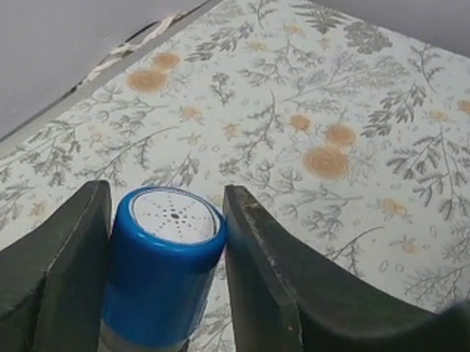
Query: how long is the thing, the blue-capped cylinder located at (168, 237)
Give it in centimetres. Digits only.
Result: 3.8
